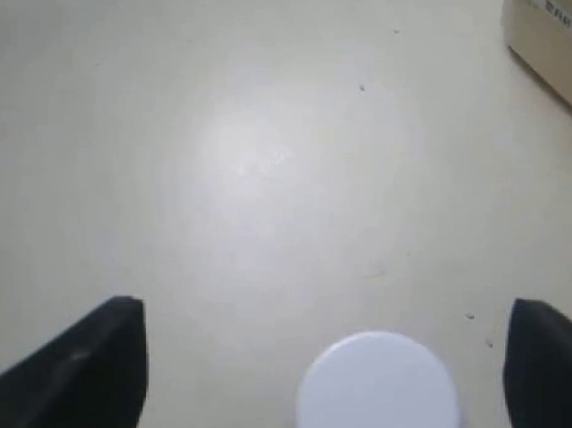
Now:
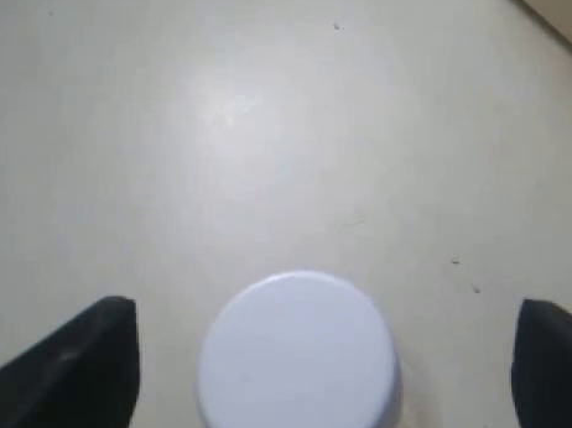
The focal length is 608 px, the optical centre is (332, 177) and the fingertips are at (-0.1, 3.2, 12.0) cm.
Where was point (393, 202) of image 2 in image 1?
[411, 256]
